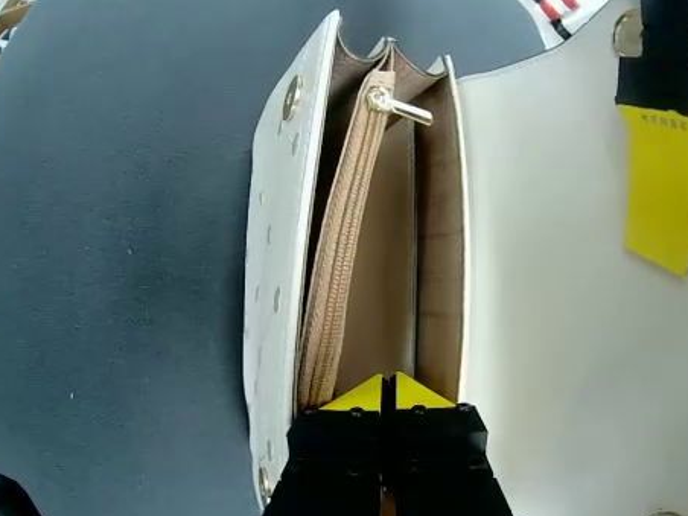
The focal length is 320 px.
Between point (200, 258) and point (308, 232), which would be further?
point (200, 258)

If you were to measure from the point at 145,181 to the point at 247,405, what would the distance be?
150 mm

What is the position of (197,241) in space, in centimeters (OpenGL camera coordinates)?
(-8.9, 1.0, -18.0)

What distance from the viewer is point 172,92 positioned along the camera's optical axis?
0.177 metres

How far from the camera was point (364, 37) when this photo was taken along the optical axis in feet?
0.797

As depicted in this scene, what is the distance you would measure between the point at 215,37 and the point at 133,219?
147 millimetres

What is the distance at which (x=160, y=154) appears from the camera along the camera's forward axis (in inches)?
6.82

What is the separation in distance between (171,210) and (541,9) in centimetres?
377.7

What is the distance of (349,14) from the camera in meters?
0.239

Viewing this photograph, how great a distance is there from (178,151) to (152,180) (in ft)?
0.081

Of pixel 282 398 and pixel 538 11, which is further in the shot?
pixel 538 11

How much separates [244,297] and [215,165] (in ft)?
0.277

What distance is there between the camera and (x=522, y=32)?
14.80 inches

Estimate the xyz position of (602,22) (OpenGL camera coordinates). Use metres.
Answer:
(0.085, 0.084, -0.061)

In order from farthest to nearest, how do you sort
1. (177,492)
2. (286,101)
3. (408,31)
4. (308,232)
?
(408,31) > (177,492) > (286,101) > (308,232)

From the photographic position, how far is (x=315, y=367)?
0.293 ft

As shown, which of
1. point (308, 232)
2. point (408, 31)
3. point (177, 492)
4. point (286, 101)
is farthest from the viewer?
point (408, 31)

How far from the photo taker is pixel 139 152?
167 millimetres

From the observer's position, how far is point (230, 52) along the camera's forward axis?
7.66 inches

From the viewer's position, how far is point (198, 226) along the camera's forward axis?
0.181 m

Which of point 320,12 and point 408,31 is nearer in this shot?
point 320,12

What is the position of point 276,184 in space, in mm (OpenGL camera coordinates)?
(-26, 27, -116)

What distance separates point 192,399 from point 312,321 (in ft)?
0.444
